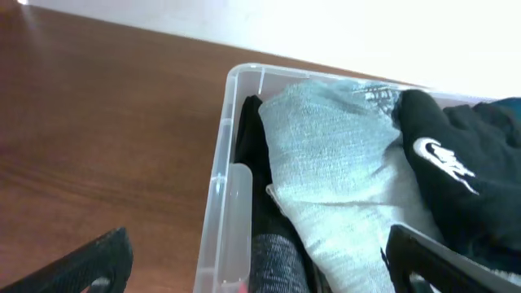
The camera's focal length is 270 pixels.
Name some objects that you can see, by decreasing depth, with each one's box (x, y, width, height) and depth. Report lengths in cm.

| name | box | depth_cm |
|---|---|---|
| light blue folded cloth | [259, 81, 181, 212] | 17.0 |
| black folded garment | [397, 90, 124, 184] | 17.0 |
| black folded garment | [235, 96, 82, 197] | 15.4 |
| clear plastic storage bin | [193, 63, 299, 230] | 12.2 |

